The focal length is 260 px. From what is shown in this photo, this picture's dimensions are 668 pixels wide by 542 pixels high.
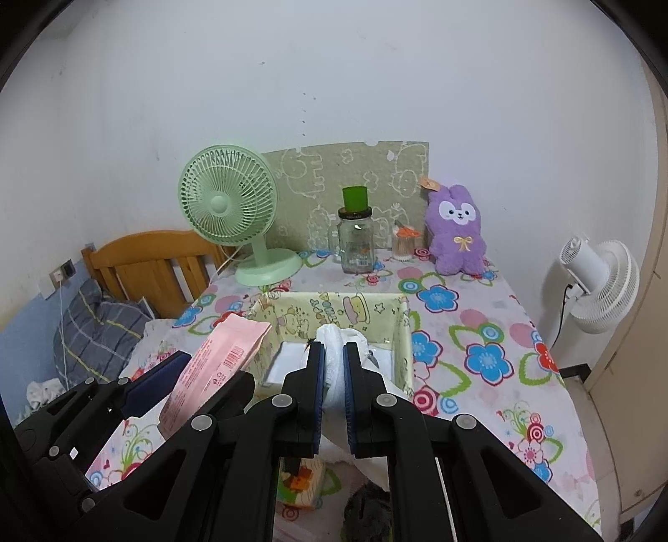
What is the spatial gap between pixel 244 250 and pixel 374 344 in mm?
527

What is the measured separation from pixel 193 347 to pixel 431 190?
0.616 m

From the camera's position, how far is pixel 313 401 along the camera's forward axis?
0.266ft

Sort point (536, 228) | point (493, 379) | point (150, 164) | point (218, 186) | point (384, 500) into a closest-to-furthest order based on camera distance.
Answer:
point (384, 500) → point (493, 379) → point (218, 186) → point (536, 228) → point (150, 164)

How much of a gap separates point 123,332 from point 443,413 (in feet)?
3.339

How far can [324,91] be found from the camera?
48.7cm

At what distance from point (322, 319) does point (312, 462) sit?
18.9 centimetres

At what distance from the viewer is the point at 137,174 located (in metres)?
0.641

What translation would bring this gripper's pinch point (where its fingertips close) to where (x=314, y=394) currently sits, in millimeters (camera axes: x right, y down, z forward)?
(-7, 1, -45)

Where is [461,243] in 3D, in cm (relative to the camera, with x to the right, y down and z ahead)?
(27.7, -9.1, 49.9)

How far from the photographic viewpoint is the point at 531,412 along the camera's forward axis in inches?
8.84

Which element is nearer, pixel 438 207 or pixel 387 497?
pixel 387 497

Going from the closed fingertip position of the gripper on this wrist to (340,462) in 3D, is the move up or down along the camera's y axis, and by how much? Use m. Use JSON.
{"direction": "down", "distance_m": 0.154}

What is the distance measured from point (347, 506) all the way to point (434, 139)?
0.693 meters

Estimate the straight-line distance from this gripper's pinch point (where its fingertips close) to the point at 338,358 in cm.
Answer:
1.1

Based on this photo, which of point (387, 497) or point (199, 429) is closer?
point (199, 429)

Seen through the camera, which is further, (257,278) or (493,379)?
(257,278)

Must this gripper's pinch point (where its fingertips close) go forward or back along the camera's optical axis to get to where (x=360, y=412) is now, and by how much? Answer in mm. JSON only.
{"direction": "back", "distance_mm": 55}

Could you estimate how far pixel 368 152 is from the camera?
0.559 m

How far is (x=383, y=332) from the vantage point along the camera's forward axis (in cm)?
34.4

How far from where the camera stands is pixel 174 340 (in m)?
0.429

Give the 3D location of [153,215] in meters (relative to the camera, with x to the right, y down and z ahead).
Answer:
(-0.624, -0.246, 0.717)

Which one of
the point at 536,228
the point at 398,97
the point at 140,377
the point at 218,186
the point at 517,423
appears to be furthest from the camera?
the point at 536,228

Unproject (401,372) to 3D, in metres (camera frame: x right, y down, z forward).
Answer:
(0.067, 0.085, 0.233)

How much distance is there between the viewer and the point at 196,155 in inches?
15.39

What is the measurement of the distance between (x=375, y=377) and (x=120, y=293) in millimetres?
1346

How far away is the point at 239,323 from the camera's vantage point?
146mm
